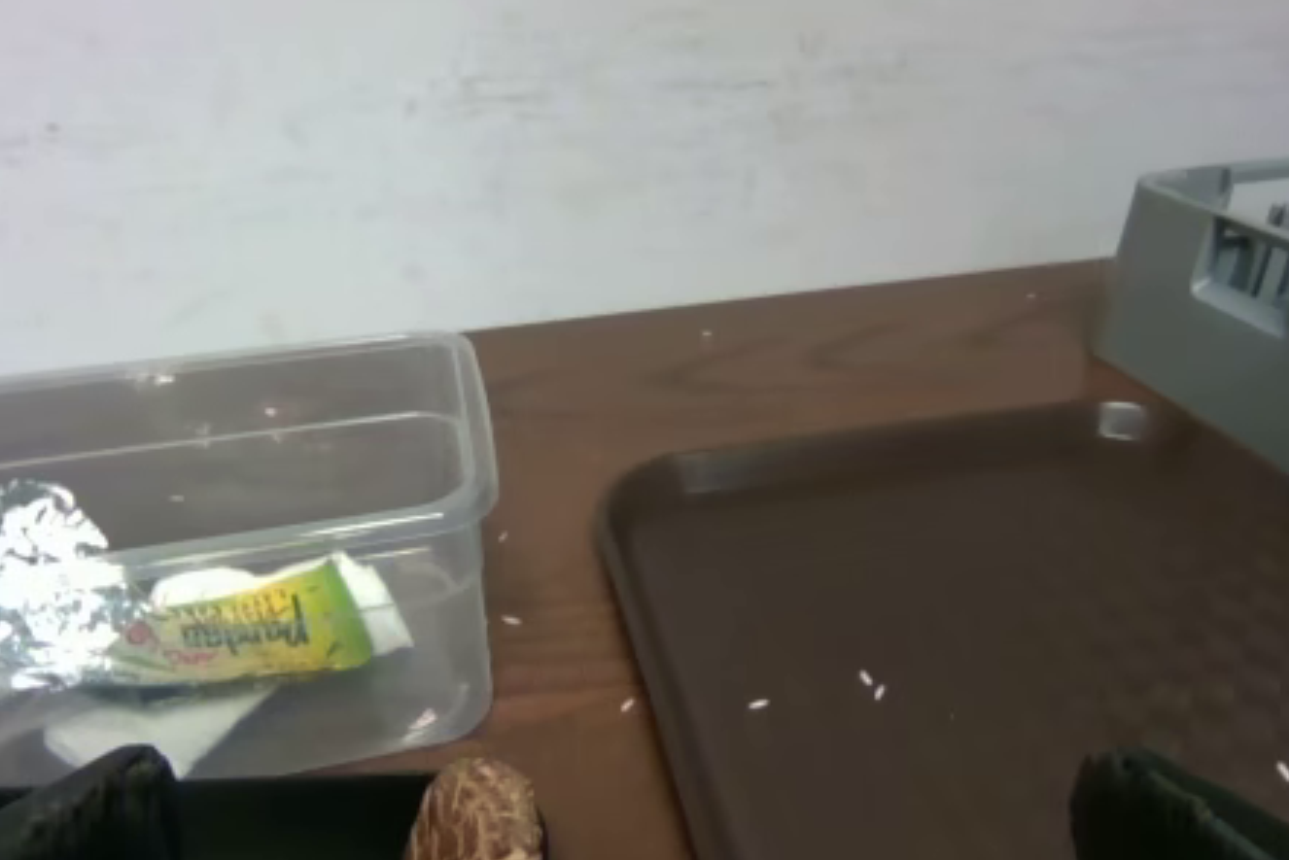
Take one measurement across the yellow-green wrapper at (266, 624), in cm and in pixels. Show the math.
Real size ≈ 6.7 cm
Edge pixels: (107, 647), (359, 611)
Size in the image = √((359 - 107)² + (647 - 611)²) = 255 px
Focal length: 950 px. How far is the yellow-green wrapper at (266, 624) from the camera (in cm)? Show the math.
Distance = focal length · real size / size in the image = 950 · 6.7 / 255 = 25.0 cm
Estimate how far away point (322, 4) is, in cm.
50.2
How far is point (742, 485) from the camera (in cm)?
44.1
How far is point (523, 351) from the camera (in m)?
0.58
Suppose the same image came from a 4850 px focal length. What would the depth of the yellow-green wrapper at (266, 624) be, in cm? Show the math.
Distance = focal length · real size / size in the image = 4850 · 6.7 / 255 = 127.4 cm
